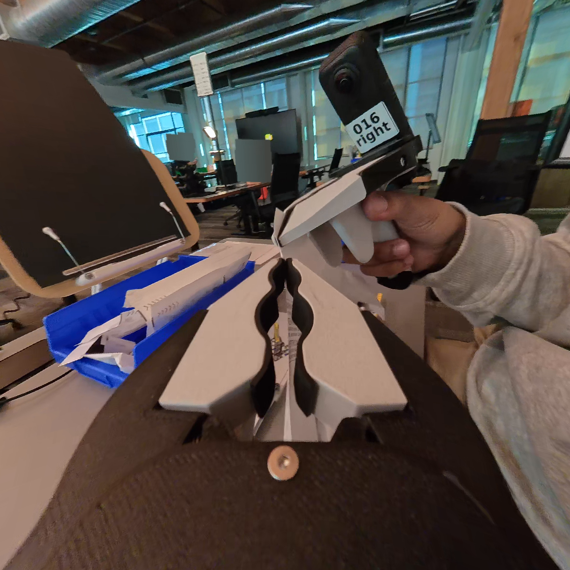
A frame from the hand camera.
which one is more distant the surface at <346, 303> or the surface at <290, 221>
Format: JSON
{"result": "surface at <290, 221>"}
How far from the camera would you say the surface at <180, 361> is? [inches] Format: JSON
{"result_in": 3.0}
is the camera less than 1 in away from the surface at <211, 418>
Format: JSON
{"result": false}
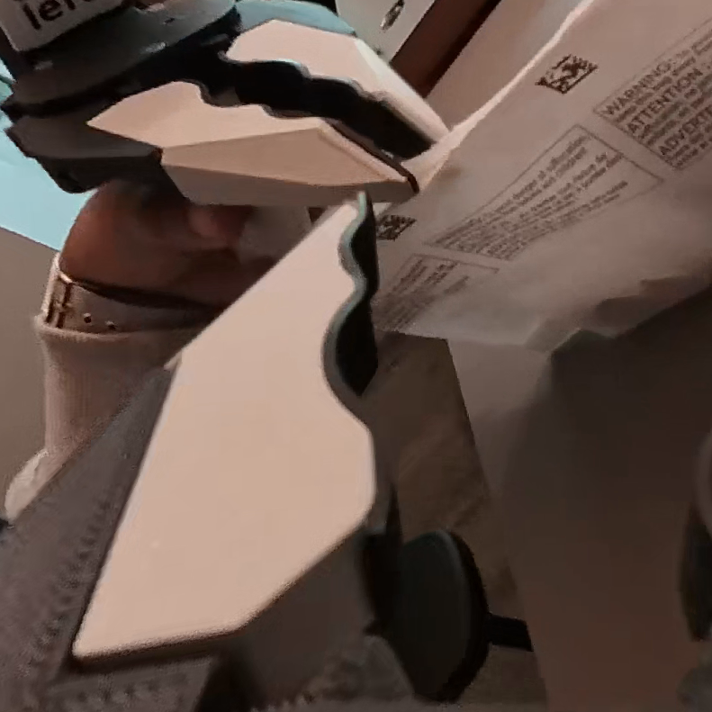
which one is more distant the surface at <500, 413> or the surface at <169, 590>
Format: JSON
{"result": "surface at <500, 413>"}
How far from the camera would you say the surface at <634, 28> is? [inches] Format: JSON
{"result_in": 4.6}
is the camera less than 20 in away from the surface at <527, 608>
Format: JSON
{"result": true}
